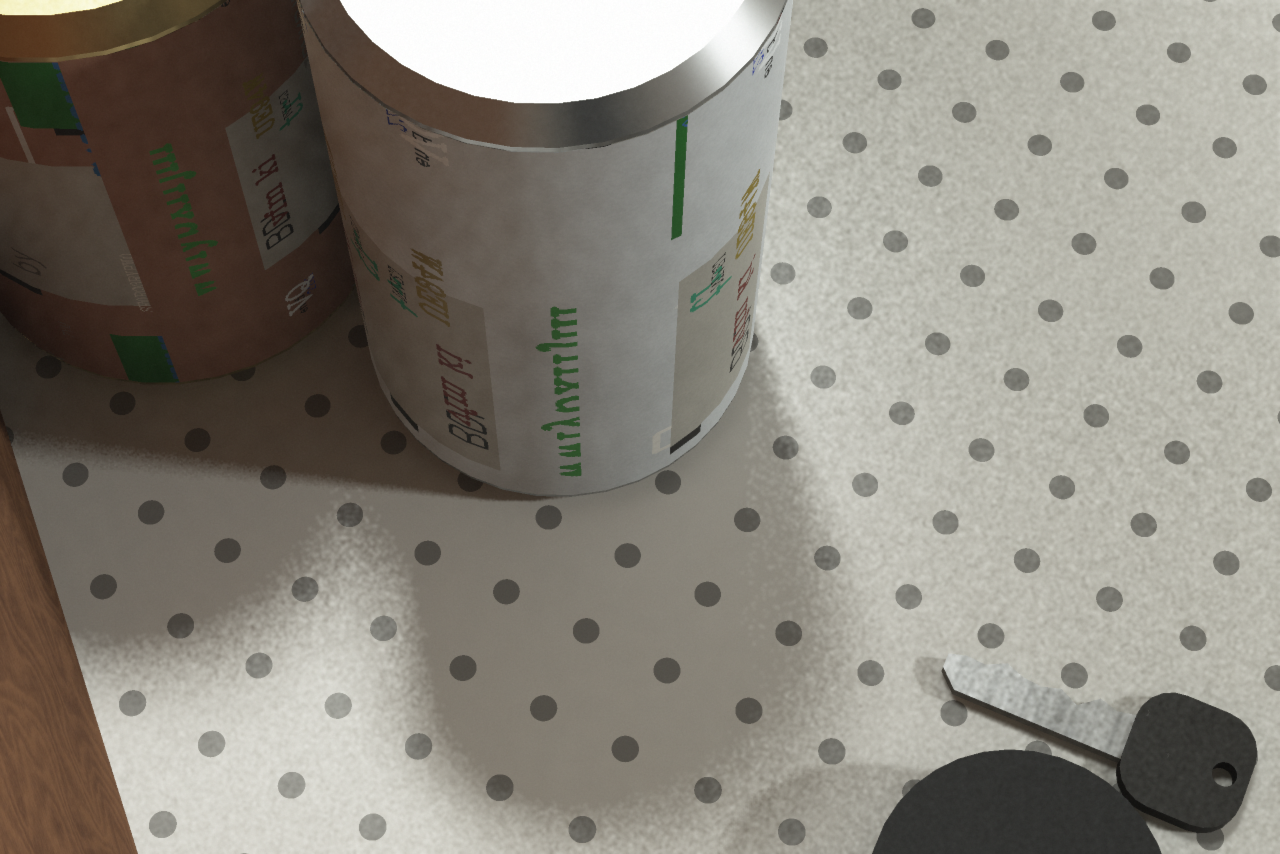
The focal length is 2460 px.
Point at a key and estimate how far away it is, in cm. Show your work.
Pixel: (1140, 745)
Edges: (944, 663), (1246, 787)
Apparent span = √((1246 − 944)² + (787 − 663)²) = 326 px
Real span ≈ 5.1 cm
Depth = focal length × real span ÷ apparent span = 2460 × 5.1 ÷ 326 = 38.5 cm
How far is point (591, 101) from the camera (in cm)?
30.3
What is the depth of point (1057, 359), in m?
0.424
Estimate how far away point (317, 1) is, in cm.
31.0
